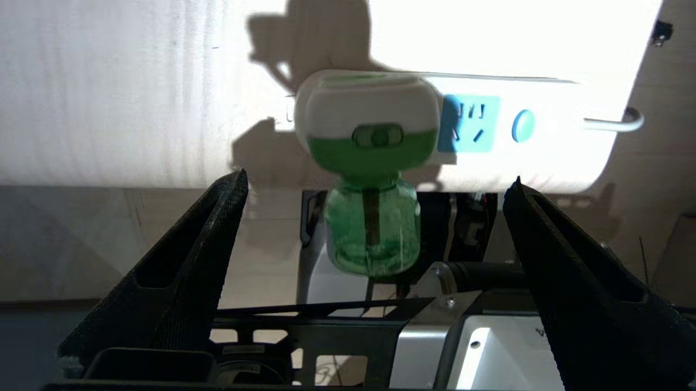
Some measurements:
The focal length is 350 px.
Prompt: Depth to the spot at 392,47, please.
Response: 21.6 centimetres

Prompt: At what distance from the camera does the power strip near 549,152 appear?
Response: 22.1 centimetres

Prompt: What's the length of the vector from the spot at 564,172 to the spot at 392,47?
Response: 15.8 centimetres

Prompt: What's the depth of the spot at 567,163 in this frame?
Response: 25.6 centimetres

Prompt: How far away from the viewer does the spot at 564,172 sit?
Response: 25.9 centimetres

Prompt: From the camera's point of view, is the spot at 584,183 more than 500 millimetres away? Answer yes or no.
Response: no

